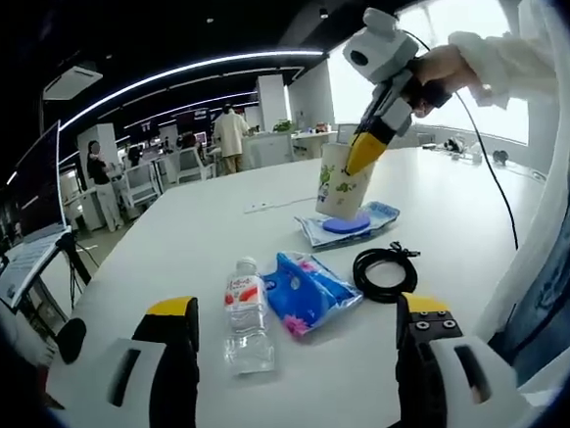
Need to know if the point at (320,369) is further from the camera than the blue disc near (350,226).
no
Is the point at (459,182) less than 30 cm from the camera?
no
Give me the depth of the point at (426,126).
Close to 205.2 cm.
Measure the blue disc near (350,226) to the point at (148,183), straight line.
They're about 309.0 cm apart.
